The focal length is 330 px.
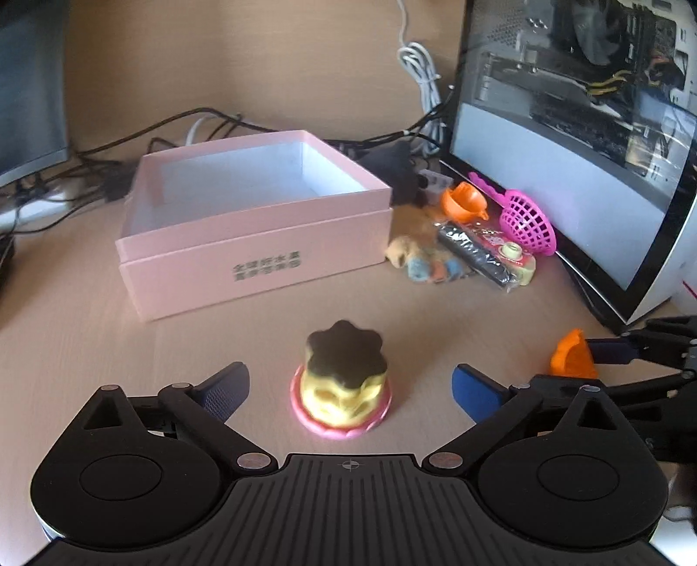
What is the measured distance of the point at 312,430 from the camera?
15.9 cm

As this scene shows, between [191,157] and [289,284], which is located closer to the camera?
[289,284]

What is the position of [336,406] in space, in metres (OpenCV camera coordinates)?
(-0.006, 0.054, 0.142)

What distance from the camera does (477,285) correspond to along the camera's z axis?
0.866 feet

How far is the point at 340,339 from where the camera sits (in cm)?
14.6

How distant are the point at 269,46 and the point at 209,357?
0.41 m

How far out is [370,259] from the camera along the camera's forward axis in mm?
265

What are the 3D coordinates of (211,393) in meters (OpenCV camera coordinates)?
(-0.047, 0.036, 0.100)

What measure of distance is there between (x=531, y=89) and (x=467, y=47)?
10.5cm

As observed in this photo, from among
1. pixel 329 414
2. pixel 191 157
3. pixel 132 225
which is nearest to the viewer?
pixel 329 414

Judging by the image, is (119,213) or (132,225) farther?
(119,213)

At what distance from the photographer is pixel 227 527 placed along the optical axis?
41mm

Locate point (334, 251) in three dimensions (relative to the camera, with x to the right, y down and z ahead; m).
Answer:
(-0.011, -0.027, 0.243)

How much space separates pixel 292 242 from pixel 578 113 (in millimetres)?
343

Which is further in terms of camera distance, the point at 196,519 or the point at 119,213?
the point at 119,213

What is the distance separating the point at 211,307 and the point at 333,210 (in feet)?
0.36

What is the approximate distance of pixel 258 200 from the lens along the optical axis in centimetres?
34.5

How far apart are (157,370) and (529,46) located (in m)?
0.51

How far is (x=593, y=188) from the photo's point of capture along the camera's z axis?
0.23 m

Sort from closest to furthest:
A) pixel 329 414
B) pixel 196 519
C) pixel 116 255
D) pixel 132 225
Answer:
pixel 196 519 < pixel 329 414 < pixel 132 225 < pixel 116 255

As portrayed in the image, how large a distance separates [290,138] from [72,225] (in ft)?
1.00

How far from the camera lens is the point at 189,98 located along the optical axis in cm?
36.3

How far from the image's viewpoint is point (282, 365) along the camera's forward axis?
0.19m
